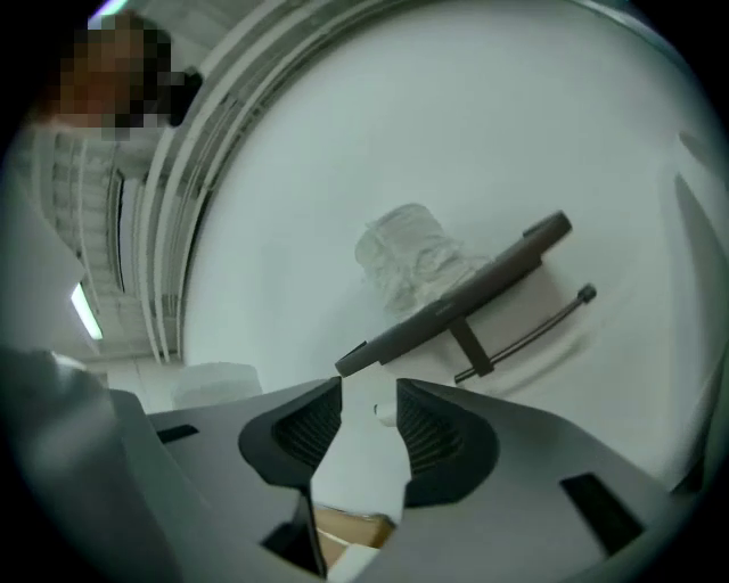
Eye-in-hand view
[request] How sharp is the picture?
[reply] Somewhat soft and hazy
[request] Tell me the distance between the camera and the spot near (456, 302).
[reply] Around 5.4 in
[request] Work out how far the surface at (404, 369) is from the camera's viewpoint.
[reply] Around 10.3 in
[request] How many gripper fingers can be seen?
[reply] Two
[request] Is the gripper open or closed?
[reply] The gripper is open, with a gap between its fingertips.
